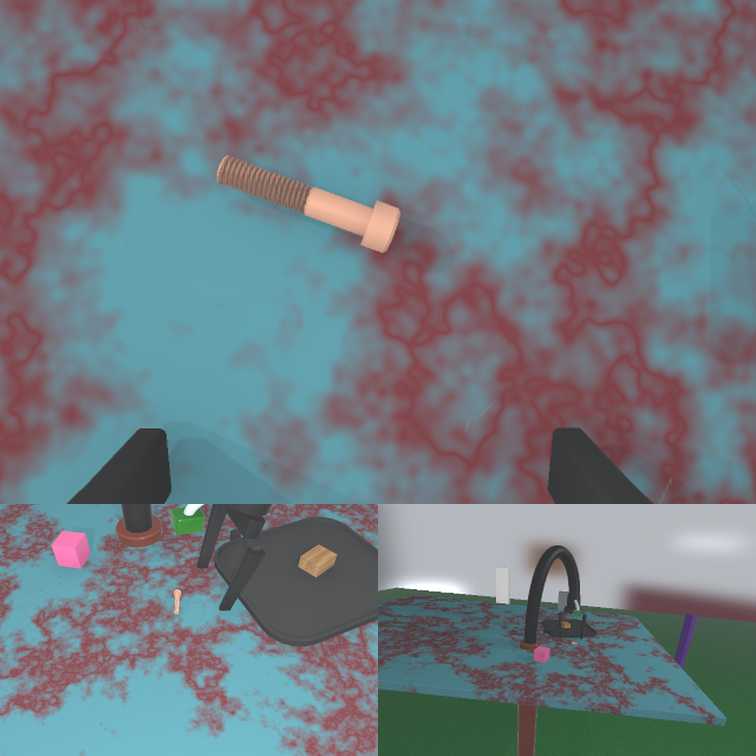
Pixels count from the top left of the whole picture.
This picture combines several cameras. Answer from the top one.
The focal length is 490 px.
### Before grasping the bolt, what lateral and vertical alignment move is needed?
That's 1.1 centimetres left and 6.4 centimetres up.

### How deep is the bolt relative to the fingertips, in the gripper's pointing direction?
Roughly 1.5 centimetres ahead of the tips.

